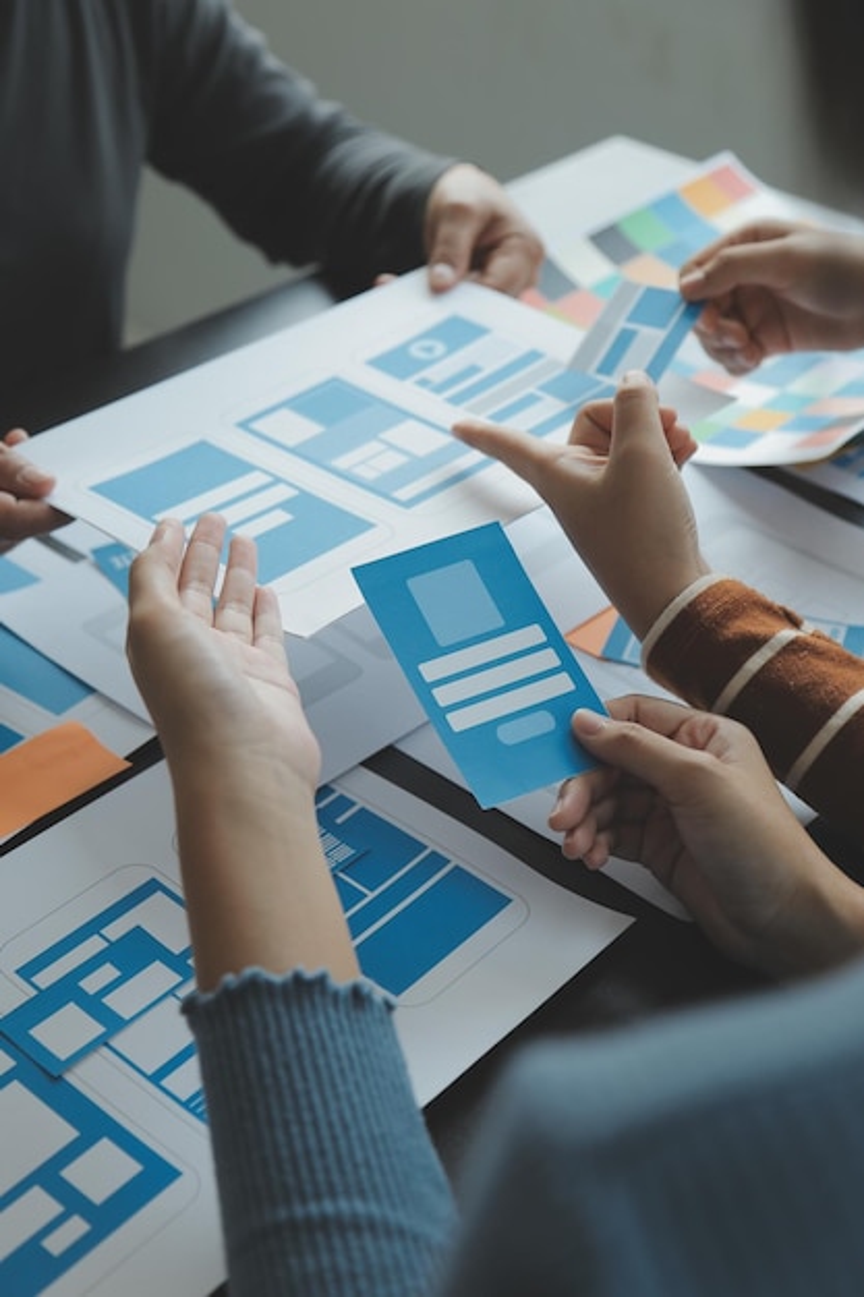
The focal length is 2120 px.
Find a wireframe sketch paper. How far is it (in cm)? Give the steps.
Pixel: (349, 429)
Endpoints: (69, 510), (678, 336)
Size in the image = √((678 - 69)² + (510 - 336)²) = 633 px
Physical size ≈ 36.0 cm
Depth = focal length × physical size / size in the image = 2120 × 36.0 / 633 = 120.6 cm
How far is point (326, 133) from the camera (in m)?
1.579
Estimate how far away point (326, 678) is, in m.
1.135
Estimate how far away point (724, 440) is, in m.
1.290
